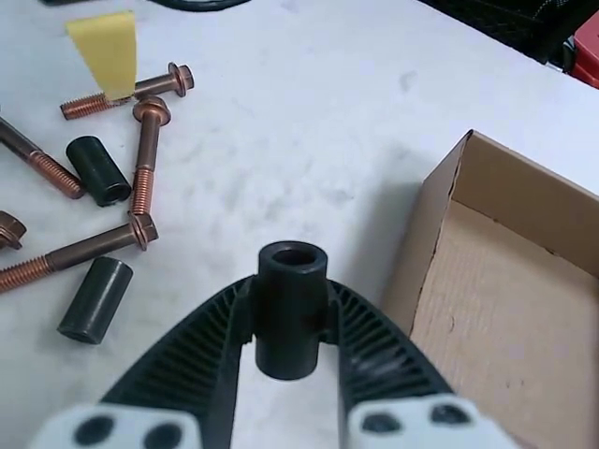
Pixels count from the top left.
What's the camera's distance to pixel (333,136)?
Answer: approx. 0.281 m
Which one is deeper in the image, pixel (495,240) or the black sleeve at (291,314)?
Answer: pixel (495,240)
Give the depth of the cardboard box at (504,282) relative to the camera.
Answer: approx. 0.252 m
